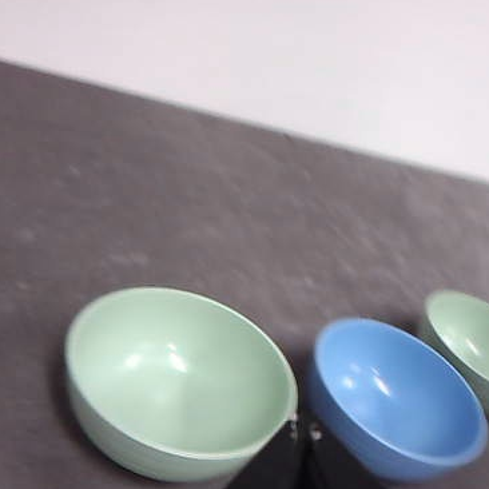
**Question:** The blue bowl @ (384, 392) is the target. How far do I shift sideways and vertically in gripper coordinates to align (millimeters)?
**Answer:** It's 65 millimeters to the right and 160 millimeters down.

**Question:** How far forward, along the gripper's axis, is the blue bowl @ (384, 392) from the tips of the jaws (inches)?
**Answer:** 12.7 inches more.

